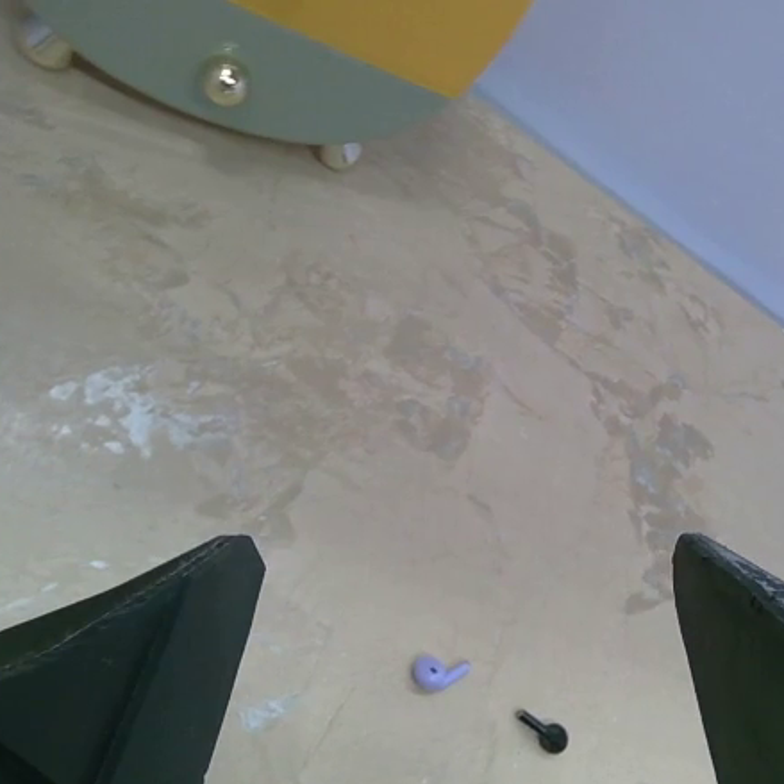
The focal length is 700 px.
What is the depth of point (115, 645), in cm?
9.3
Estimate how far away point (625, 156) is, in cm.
58.6
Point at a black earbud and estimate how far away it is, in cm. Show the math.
Position in the image: (543, 729)
Edges: (524, 709), (564, 749)
Apparent size = sqrt((564 - 524)^2 + (749 - 709)^2) = 57 px
Actual size ≈ 3.1 cm
Distance from the camera = focal length * actual size / apparent size = 700 * 3.1 / 57 = 38.1 cm
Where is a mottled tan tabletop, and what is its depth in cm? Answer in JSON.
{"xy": [274, 358], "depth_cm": 36.9}
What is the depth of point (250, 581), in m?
0.148
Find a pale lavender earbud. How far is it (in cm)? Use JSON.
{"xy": [438, 674], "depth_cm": 35.4}
